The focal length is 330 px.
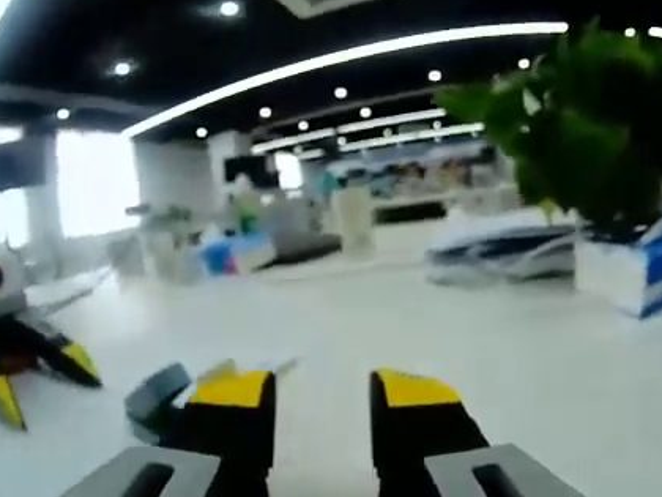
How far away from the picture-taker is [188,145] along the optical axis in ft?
18.571

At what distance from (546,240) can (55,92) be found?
4965 mm

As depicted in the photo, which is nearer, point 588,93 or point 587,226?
point 588,93

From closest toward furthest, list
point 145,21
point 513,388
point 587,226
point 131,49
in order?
point 513,388, point 587,226, point 145,21, point 131,49

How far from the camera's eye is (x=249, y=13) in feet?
8.744

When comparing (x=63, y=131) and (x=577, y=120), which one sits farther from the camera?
(x=63, y=131)

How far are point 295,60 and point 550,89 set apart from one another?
13.804ft

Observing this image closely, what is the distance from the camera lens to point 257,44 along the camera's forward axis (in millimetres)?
3351

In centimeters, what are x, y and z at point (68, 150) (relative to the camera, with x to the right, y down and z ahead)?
(-381.3, -133.8, 361.9)

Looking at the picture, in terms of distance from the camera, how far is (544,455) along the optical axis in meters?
0.106

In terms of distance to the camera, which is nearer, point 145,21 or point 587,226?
point 587,226

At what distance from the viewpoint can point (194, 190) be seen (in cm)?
572.1

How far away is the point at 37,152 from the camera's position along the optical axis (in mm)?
3101

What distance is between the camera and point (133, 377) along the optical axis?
0.233 m

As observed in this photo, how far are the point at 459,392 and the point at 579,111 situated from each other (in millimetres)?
263

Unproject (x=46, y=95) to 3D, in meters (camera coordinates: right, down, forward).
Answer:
(-3.599, -1.847, 2.749)

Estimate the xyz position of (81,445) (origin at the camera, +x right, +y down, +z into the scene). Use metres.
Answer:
(-0.150, 0.127, 0.136)

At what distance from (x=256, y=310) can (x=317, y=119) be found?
5396 millimetres

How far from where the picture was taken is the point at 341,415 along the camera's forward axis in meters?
0.176

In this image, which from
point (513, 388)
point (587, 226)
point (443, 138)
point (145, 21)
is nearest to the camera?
point (513, 388)

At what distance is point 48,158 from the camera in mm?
3291

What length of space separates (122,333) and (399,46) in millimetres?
4216

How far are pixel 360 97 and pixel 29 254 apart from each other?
17.972 feet
